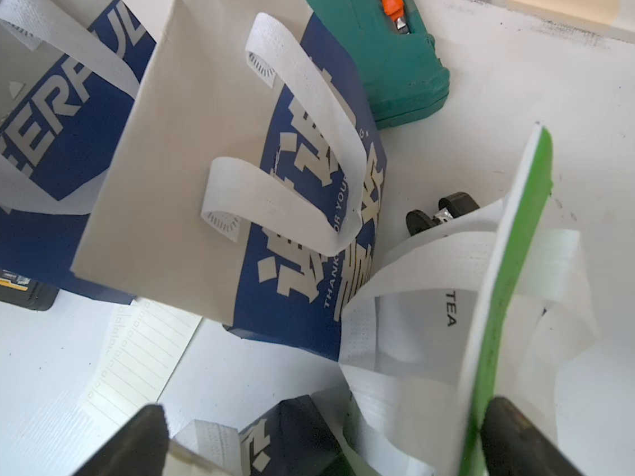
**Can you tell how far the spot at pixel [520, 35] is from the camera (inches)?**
17.7 inches

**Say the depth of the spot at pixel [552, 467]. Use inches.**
3.1 inches

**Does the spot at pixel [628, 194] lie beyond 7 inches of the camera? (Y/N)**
Y

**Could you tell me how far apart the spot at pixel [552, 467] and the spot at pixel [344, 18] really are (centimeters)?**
43.9 centimeters

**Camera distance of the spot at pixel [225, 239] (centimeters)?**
18.1 centimeters

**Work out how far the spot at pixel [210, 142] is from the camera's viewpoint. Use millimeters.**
173 millimeters

